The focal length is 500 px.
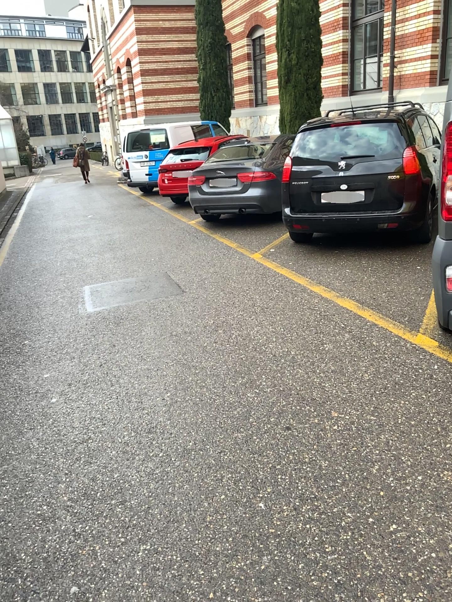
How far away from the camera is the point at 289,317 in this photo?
4.23 metres

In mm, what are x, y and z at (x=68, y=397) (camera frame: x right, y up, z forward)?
(-1034, -681, 3305)

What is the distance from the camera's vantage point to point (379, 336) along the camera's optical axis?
3.72 metres

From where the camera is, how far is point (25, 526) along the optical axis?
2.20m

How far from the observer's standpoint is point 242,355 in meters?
3.65

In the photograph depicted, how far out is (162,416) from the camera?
2.95 metres

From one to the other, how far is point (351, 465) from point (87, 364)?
2.16m

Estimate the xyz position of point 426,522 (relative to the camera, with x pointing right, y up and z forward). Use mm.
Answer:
(806, -913, 2006)

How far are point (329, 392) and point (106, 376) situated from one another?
1.56m

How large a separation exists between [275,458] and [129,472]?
726mm

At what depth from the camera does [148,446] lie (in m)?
2.67

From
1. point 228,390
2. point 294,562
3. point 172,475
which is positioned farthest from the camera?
point 228,390

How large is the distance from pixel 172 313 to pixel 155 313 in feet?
0.55

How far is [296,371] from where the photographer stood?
10.9 ft

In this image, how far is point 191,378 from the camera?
3.38m

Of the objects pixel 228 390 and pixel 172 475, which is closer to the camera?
pixel 172 475

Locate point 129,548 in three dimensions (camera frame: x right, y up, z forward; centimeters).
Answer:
(-39, -102, 202)

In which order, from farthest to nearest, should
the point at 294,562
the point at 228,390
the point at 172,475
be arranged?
1. the point at 228,390
2. the point at 172,475
3. the point at 294,562

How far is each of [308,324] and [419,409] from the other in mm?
1412

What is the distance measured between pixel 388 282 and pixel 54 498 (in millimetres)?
3573

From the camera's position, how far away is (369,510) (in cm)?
209

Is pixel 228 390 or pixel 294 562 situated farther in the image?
pixel 228 390
